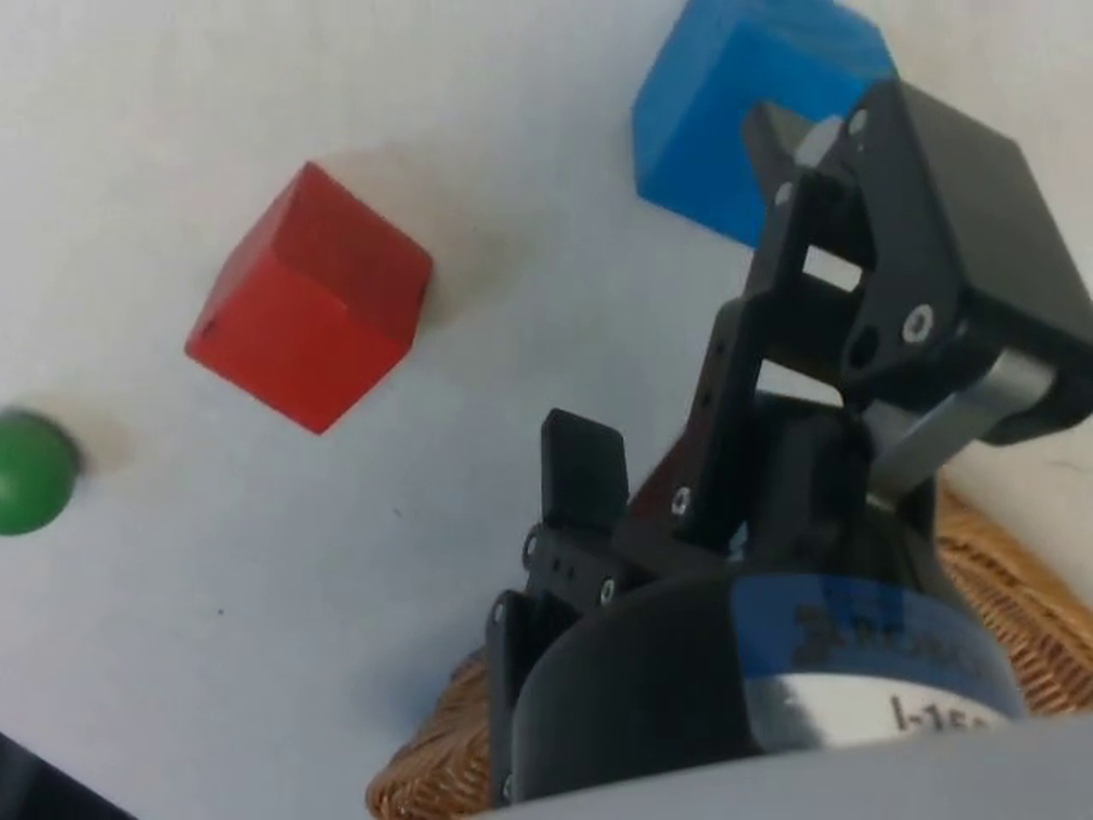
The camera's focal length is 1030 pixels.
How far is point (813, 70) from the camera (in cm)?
23.6
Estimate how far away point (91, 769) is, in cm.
58.3
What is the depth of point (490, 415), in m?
0.385
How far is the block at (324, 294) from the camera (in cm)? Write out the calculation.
Real size ≈ 6.7 cm
Opposite edges: (249, 391), (383, 220)
Size in the image = √((383 - 249)² + (391 - 220)²) = 217 px
Distance from the camera = focal length · real size / size in the image = 1030 · 6.7 / 217 = 31.8 cm
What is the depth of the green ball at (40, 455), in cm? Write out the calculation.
Real size ≈ 4.0 cm
Opposite edges: (40, 417), (40, 527)
Size in the image = 527 - 417 = 110 px
Distance from the camera = focal length · real size / size in the image = 1030 · 4.0 / 110 = 37.5 cm
